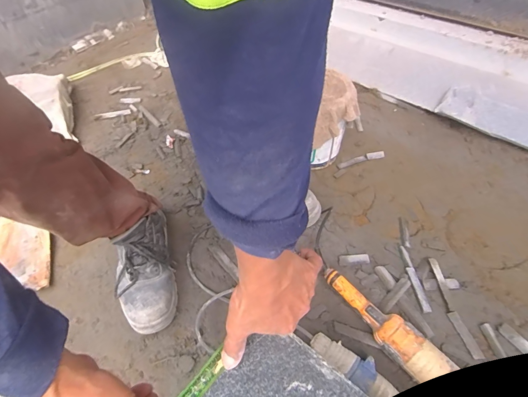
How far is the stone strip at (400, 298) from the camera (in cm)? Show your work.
Endpoints: (374, 267), (433, 337)
Real size ≈ 18.4 cm
Size in pixels = √((433 − 374)² + (337 − 267)²) = 92 px
Focal length ≈ 320 px
Depth = focal length × real size ÷ size in pixels = 320 × 18.4 ÷ 92 = 64.0 cm
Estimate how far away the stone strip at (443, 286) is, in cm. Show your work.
Endpoints: (432, 258), (452, 312)
Real size ≈ 12.0 cm
Size in pixels = √((452 − 432)² + (312 − 258)²) = 58 px
Depth = focal length × real size ÷ size in pixels = 320 × 12.0 ÷ 58 = 66.2 cm
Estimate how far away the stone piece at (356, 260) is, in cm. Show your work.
Endpoints: (338, 261), (369, 259)
Real size ≈ 6.9 cm
Size in pixels = √((369 − 338)² + (261 − 259)²) = 31 px
Depth = focal length × real size ÷ size in pixels = 320 × 6.9 ÷ 31 = 71.2 cm
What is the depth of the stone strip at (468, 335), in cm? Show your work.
Endpoints: (450, 311), (480, 359)
Real size ≈ 10.6 cm
Size in pixels = √((480 − 450)² + (359 − 311)²) = 57 px
Depth = focal length × real size ÷ size in pixels = 320 × 10.6 ÷ 57 = 59.5 cm
